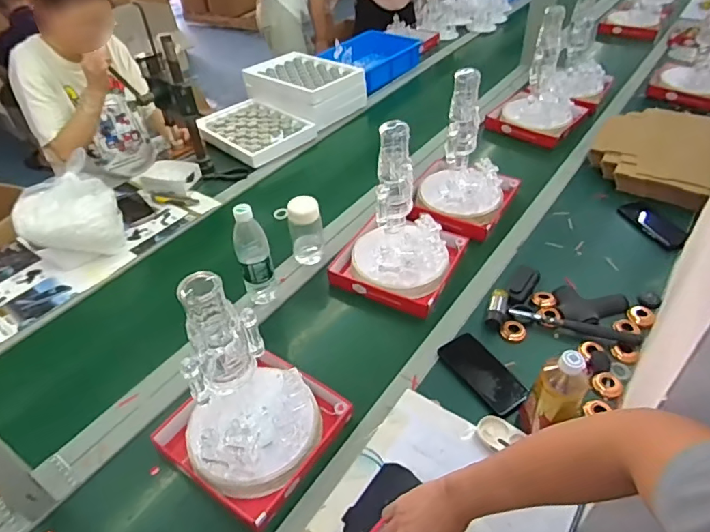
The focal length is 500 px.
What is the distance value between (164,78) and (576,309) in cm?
107.5

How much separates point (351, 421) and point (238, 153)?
33.35 inches

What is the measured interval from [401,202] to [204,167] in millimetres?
639

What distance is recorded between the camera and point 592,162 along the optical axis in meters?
1.223

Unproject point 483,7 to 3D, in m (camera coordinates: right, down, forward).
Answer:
(0.484, -0.975, 1.874)

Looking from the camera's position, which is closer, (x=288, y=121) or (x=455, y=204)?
(x=455, y=204)

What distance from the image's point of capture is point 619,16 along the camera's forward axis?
1812 millimetres

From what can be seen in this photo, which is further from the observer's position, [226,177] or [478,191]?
[226,177]

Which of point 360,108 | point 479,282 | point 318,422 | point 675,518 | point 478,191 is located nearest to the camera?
point 675,518

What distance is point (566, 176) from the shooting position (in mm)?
1216

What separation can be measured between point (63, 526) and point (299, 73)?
1.296 m

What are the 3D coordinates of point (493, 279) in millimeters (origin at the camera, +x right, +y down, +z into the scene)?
(269, 26, 970)

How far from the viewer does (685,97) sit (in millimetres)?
1424

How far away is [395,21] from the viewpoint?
1.783 meters

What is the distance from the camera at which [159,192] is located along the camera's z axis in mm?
1269

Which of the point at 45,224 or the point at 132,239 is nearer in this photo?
the point at 45,224

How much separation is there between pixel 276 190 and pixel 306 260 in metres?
0.368

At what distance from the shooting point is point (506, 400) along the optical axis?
81.6 centimetres

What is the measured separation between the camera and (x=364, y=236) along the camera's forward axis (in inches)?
40.72

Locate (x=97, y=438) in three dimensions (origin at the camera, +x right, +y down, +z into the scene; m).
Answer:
(-0.414, 0.278, 0.800)

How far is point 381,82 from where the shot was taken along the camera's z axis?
1.661 m

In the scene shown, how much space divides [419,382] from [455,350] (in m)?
0.085

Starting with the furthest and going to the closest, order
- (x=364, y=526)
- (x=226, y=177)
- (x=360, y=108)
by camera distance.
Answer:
(x=360, y=108), (x=226, y=177), (x=364, y=526)
